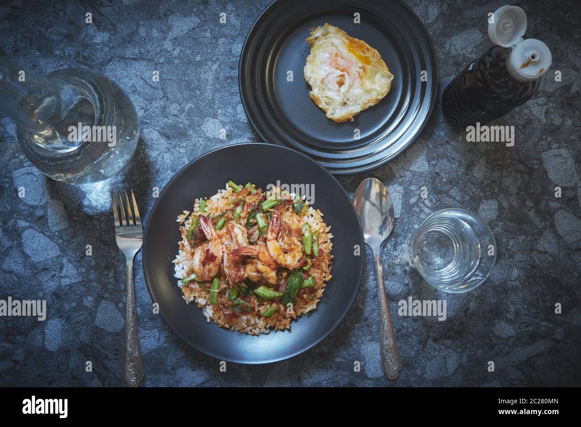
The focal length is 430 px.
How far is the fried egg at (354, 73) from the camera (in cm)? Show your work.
Opposite edges: (314, 28), (368, 108)
Real span ≈ 9.9 cm
Span in the image = √((368 - 314)² + (108 - 28)²) = 97 px
Distance from the camera = focal length · real span / span in the image = 430 · 9.9 / 97 = 43.9 cm
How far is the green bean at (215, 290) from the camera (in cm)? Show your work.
Opposite edges: (215, 277), (213, 304)
Real span ≈ 2.5 cm
Span in the image = √((215 - 213)² + (304 - 277)²) = 27 px
Distance from the camera = focal length · real span / span in the image = 430 · 2.5 / 27 = 39.8 cm
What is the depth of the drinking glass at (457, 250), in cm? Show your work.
Opposite edges: (406, 250), (496, 250)
Real span ≈ 8.9 cm
Span in the image = 496 - 406 = 90 px
Distance from the camera = focal length · real span / span in the image = 430 · 8.9 / 90 = 42.5 cm
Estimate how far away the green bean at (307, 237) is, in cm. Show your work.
Opposite edges: (306, 222), (307, 255)
Real span ≈ 3.0 cm
Span in the image = √((307 - 306)² + (255 - 222)²) = 33 px
Distance from the camera = focal length · real span / span in the image = 430 · 3.0 / 33 = 39.1 cm
